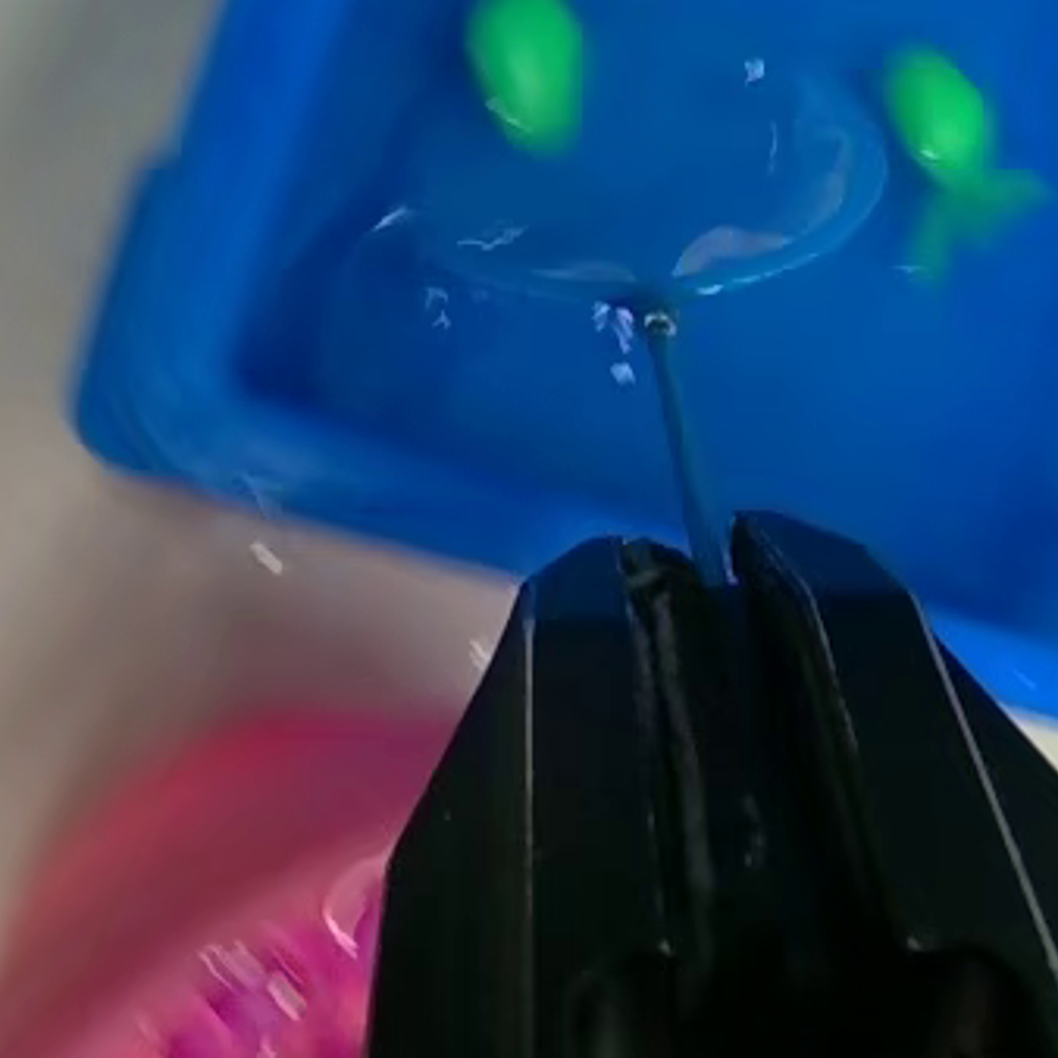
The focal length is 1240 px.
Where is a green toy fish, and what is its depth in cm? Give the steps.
Position in the image: (940, 114)
Opposite edges: (882, 86), (987, 238)
Size in pixels = sqrt((987 - 882)^2 + (238 - 86)^2) = 185 px
Actual size ≈ 3.3 cm
Depth = focal length * actual size / size in pixels = 1240 * 3.3 / 185 = 22.1 cm
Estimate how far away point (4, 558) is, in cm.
18.5
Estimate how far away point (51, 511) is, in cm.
18.6
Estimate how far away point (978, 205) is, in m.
0.22
